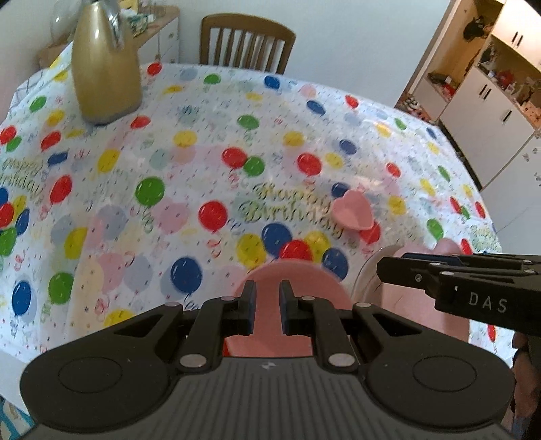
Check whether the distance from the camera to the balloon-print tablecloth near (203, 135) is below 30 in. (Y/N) Y
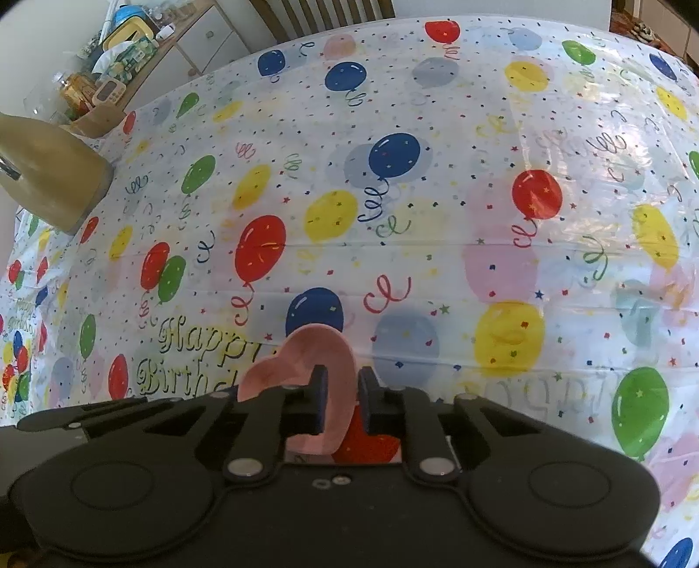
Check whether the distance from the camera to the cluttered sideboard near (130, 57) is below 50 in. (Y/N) Y
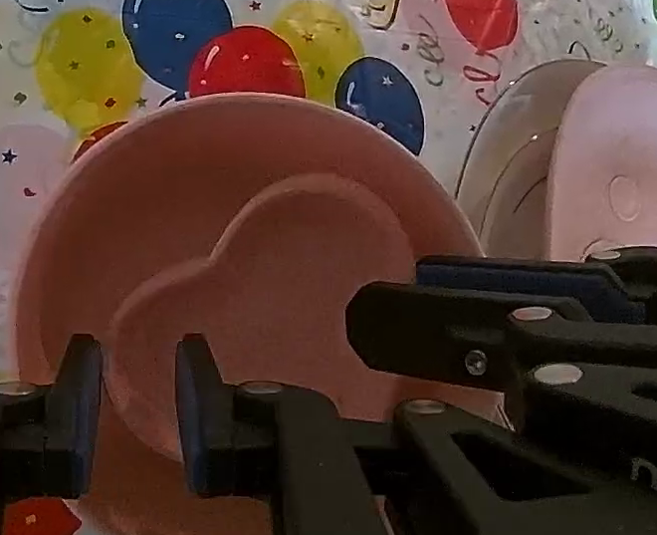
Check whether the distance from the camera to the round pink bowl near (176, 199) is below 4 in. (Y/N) N
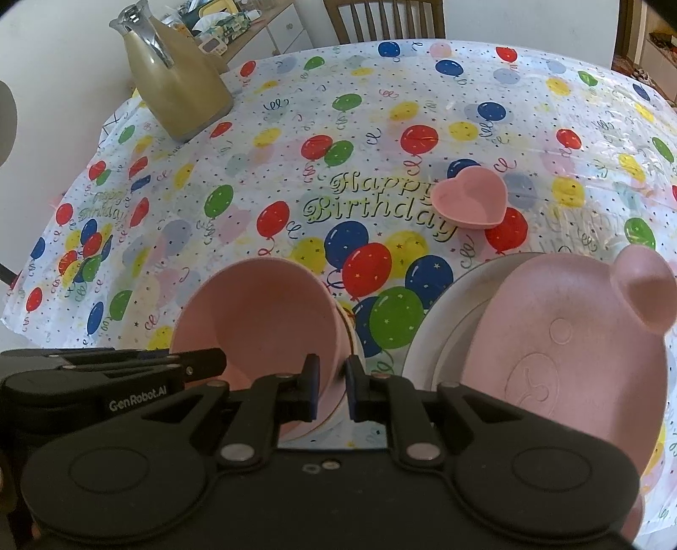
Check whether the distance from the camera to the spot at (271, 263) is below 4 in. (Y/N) N
